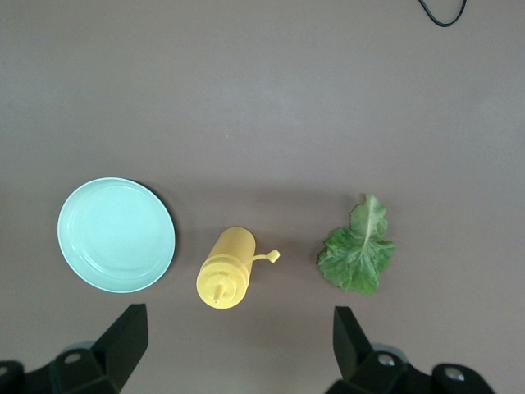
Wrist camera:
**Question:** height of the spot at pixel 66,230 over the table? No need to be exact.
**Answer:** 0.02 metres

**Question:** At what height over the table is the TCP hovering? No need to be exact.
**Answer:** 0.37 metres

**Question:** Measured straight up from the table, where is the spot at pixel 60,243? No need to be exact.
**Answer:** 0.03 metres

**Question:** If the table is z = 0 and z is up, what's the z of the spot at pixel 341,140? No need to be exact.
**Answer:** 0.00 metres

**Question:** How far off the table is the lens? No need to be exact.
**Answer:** 0.52 metres

